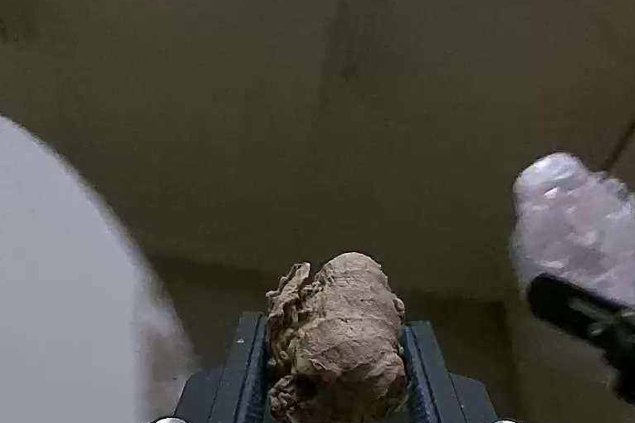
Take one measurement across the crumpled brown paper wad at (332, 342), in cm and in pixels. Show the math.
Physical span ≈ 2.8 cm
Opposite edges: (267, 344), (400, 341)
Span in the image = sqrt((400 - 267)^2 + (344 - 341)^2) = 133 px
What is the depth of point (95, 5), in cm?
67.7
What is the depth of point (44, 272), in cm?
20.2
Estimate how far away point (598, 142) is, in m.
0.80
